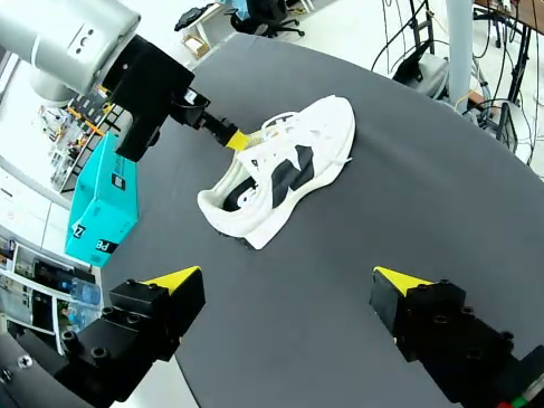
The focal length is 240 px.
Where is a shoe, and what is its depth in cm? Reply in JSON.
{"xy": [296, 154], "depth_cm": 33.0}
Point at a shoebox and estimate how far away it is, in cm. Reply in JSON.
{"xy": [105, 207], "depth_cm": 48.9}
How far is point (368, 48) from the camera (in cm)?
167.7
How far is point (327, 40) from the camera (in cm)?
197.8
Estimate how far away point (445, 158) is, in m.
0.293
